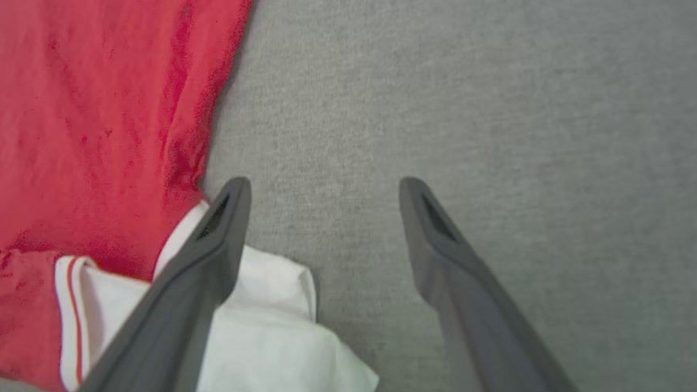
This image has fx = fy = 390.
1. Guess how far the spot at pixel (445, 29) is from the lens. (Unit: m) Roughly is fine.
0.17
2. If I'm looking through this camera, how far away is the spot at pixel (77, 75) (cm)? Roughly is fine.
22
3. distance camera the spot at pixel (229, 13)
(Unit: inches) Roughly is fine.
8
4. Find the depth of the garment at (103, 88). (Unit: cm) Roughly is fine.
21
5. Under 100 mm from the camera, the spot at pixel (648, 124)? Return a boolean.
False
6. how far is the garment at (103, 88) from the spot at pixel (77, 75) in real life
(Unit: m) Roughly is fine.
0.03
